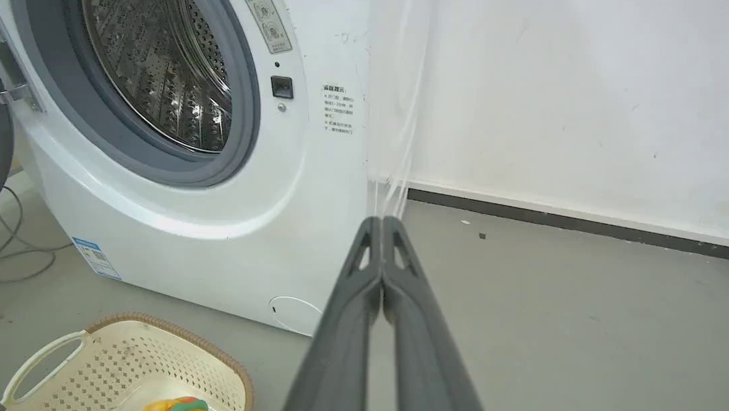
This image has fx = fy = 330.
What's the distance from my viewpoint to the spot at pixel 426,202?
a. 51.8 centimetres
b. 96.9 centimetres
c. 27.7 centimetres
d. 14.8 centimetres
b
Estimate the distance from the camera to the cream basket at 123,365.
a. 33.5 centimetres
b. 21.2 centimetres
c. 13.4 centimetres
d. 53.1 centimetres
d
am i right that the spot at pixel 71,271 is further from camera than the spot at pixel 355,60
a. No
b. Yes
b
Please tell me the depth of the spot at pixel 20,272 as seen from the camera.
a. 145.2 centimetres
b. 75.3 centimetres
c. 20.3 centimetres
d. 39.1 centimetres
b
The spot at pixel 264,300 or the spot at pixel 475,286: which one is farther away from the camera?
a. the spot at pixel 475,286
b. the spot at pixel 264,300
a
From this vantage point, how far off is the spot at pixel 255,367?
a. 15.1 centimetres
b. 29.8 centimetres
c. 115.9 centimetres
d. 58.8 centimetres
d
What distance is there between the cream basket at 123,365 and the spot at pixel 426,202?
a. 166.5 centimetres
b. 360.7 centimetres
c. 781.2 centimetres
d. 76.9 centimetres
d
